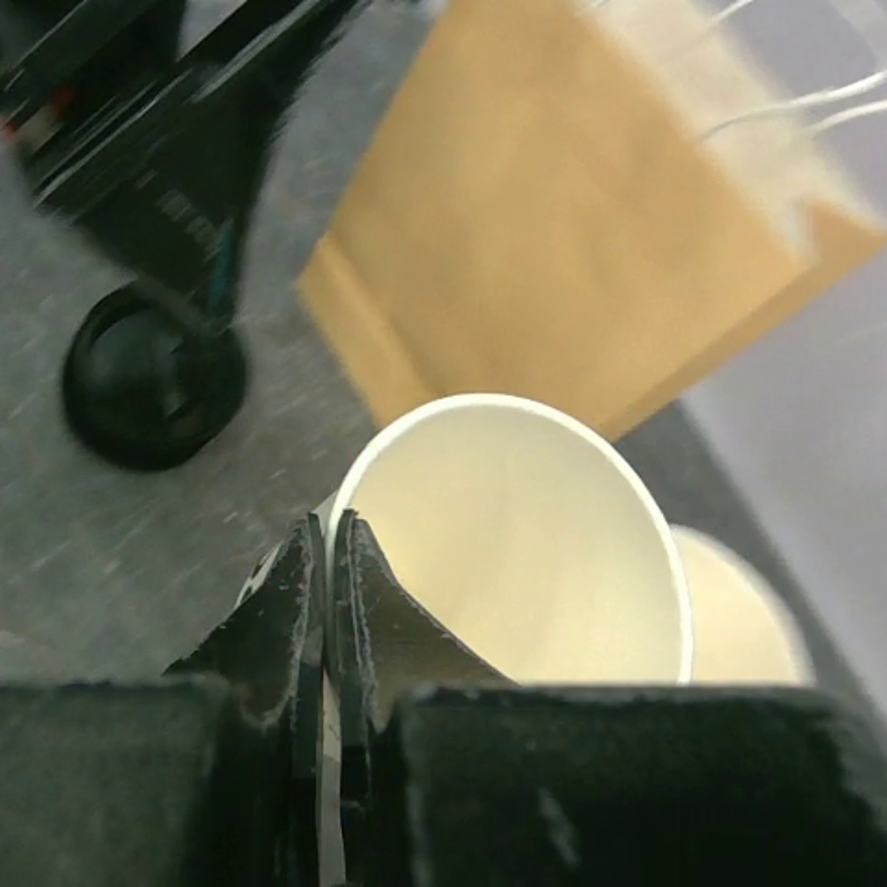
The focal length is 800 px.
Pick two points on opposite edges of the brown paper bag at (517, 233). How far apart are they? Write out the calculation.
True size ≈ 28.6 cm
Edges: (343, 361), (755, 61)
Size in pixels = √((755 − 343)² + (361 − 61)²) = 510 px
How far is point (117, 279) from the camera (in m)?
0.515
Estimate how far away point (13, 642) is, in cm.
39.1
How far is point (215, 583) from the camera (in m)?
0.444
